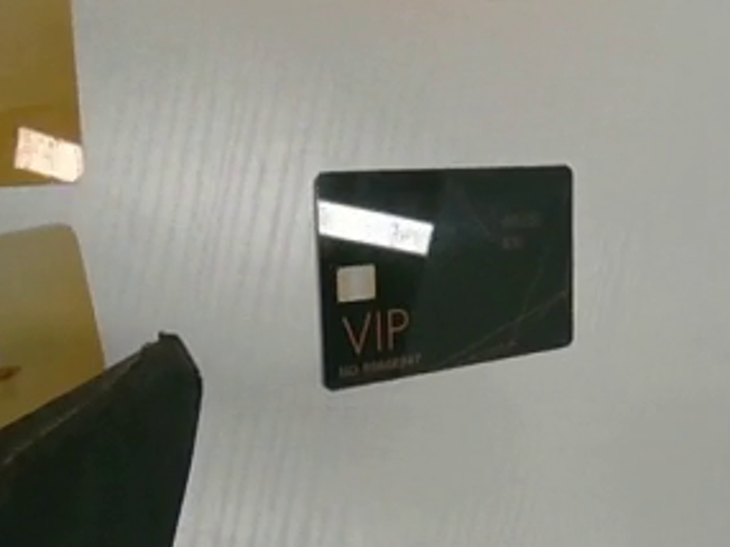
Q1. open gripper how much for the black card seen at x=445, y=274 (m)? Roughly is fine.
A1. 0.05 metres, roughly.

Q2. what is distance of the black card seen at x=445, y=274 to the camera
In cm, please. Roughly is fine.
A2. Maybe 27 centimetres.

